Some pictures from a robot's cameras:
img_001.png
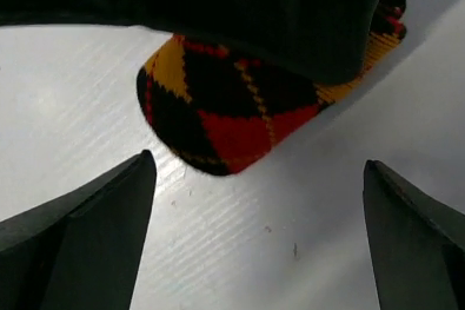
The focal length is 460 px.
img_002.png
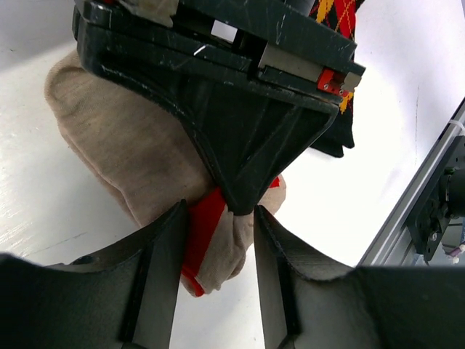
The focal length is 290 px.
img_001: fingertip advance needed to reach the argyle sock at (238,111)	0.01 m.
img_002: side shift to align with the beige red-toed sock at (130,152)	Left: 0.05 m.
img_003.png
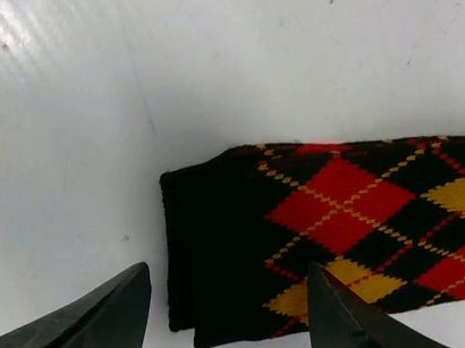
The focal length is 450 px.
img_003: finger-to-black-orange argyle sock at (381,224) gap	0.06 m.
